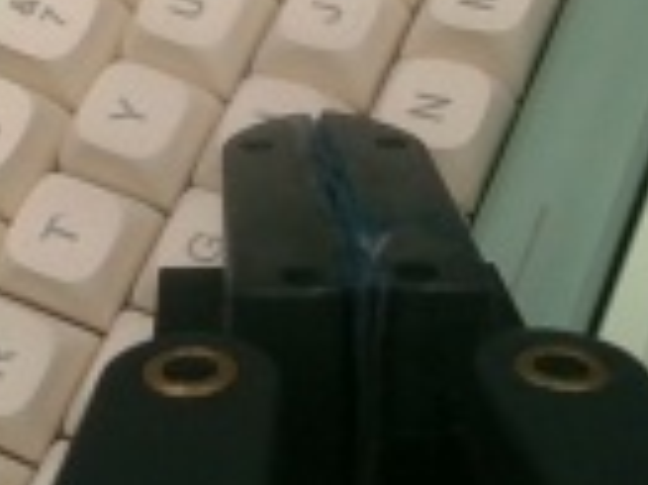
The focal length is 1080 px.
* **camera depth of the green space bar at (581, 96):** 14 cm.
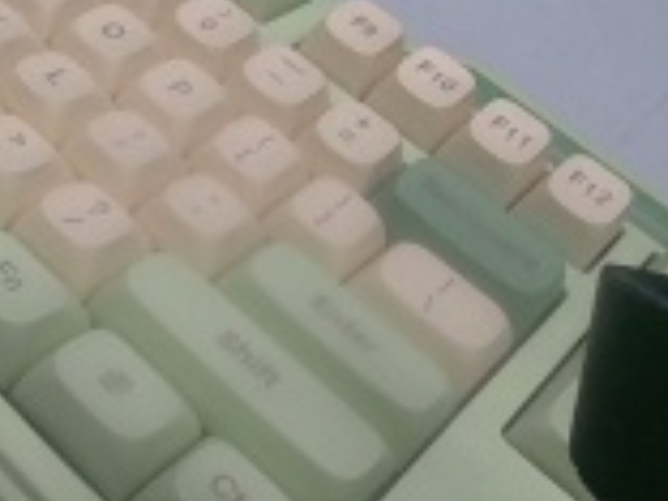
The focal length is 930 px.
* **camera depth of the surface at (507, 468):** 15 cm.
